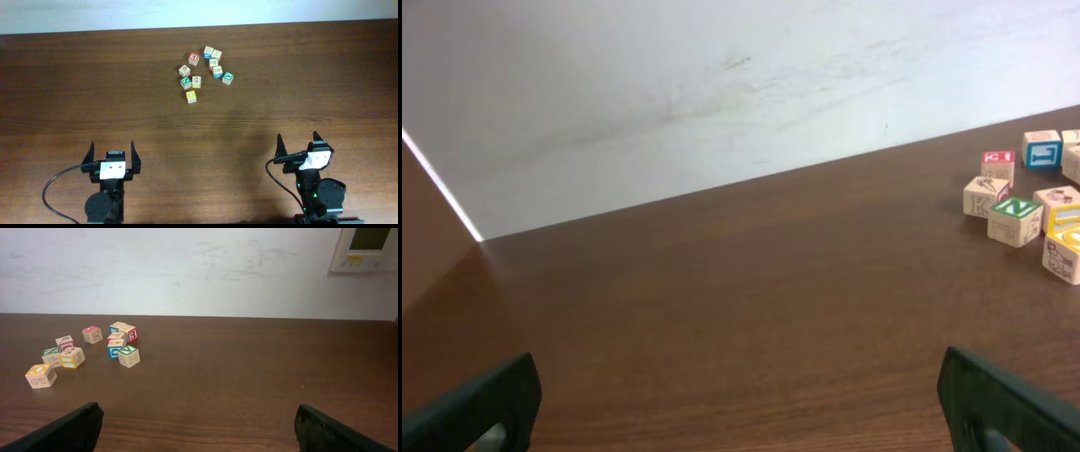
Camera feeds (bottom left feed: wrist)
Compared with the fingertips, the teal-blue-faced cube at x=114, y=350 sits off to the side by 0.174m to the left.
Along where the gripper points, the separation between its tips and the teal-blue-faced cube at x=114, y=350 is 0.299m.
